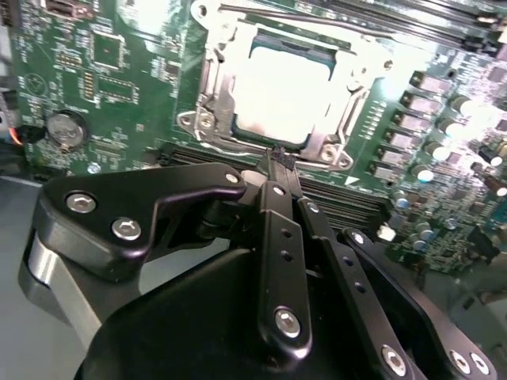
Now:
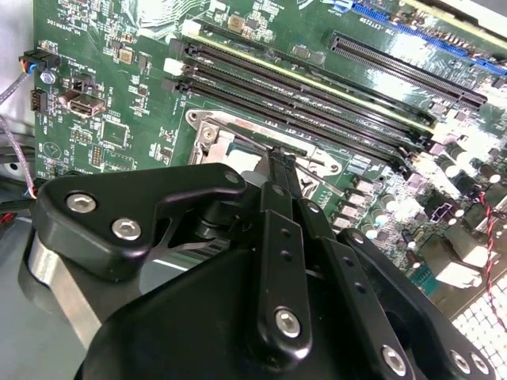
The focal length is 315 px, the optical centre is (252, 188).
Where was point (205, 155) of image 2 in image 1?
[221, 63]
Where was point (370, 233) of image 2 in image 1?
[438, 154]
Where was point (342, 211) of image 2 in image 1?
[402, 125]
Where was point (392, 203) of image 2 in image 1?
[468, 104]
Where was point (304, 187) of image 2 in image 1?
[351, 96]
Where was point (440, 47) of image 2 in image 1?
out of view
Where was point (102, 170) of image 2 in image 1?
[97, 105]
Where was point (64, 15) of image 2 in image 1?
out of view
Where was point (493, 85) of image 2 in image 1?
out of view
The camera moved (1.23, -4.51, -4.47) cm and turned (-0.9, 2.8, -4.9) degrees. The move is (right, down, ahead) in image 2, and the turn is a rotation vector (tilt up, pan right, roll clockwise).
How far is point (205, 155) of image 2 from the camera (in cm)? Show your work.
Match in image 1: (221, 63)
Lens distortion: small
Corrected for the turn = (221, 63) rotated by (0.9, -2.8, 4.9) degrees = (216, 54)
Disparity in y = 54 − 155 = -101 px
Pixels from centre = 54 − 188 = -134 px
Depth = (focal length × move down − pixels from centre × move ahead) ÷ disparity = (315 × (-4.51) − (-134) × (-4.47)) ÷ (-101) = (-1420.65 − 598.98) ÷ (-101) = -2019.63 ÷ (-101) = 20.0 cm
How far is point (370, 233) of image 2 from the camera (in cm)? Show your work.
Match in image 1: (438, 154)
Lens distortion: small
Corrected for the turn = (438, 154) rotated by (0.9, -2.8, 4.9) degrees = (420, 165)
Disparity in y = 165 − 233 = -68 px
Pixels from centre = 165 − 188 = -23 px
Depth = (focal length × move down − pixels from centre × move ahead) ÷ disparity = (315 × (-4.51) − (-23) × (-4.47)) ÷ (-68) = (-1420.65 − 102.81) ÷ (-68) = -1523.46 ÷ (-68) = 22.4 cm
